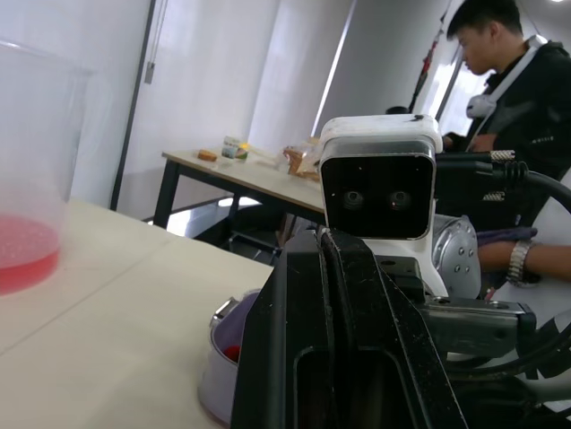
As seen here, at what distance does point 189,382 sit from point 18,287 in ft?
0.763

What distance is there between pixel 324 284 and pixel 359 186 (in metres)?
0.081

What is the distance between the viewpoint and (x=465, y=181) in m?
0.135

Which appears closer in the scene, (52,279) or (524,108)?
(52,279)

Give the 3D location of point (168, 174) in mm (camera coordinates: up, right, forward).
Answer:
(148, -433, 1308)

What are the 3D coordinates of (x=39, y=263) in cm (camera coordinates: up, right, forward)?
(-5.9, -29.4, 42.1)

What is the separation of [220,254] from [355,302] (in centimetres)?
62.6

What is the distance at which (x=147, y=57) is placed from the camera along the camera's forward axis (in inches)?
46.96

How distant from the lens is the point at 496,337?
12.6 cm

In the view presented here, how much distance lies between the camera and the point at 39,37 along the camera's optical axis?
80.7 centimetres

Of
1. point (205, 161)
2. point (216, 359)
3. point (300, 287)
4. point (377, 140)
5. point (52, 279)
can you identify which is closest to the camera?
point (300, 287)

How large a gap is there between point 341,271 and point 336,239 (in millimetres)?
12

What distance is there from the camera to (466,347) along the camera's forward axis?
0.425 ft

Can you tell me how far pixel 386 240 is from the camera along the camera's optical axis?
0.156 meters

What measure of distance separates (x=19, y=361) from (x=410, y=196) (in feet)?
1.201

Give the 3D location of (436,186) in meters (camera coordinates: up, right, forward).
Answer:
(0.011, 0.059, 0.137)

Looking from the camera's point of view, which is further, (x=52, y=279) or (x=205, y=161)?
(x=205, y=161)

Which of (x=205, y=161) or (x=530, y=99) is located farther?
(x=205, y=161)

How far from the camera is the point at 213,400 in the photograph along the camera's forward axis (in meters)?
0.311

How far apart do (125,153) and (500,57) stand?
3.959 feet

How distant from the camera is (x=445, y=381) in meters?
0.055

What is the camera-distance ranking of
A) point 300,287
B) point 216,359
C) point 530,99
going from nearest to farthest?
point 300,287 < point 216,359 < point 530,99

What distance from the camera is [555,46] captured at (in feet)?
3.069
